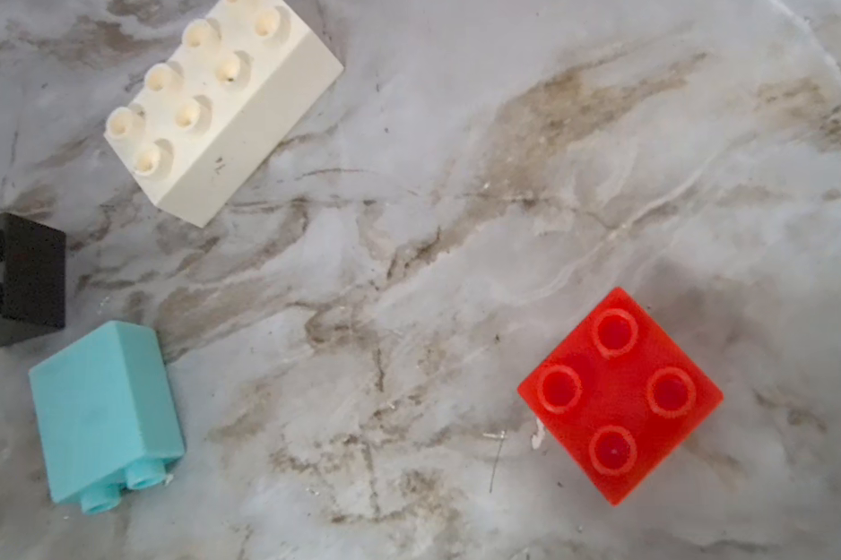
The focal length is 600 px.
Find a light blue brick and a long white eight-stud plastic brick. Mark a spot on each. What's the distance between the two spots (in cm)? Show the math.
Light blue brick: pixel (100, 386), depth ≈ 16.7 cm
Long white eight-stud plastic brick: pixel (250, 69), depth ≈ 16.8 cm
Gap across the image ≈ 9.2 cm
Depth gap = 16.8 - 16.7 = 0.1 cm
Distance = sqrt(gap across the image^2 + depth gap^2) = sqrt(9.2^2 + 0.1^2) = 9.2 cm
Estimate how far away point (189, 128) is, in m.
0.17
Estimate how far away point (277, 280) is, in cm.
17.7
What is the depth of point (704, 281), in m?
0.15
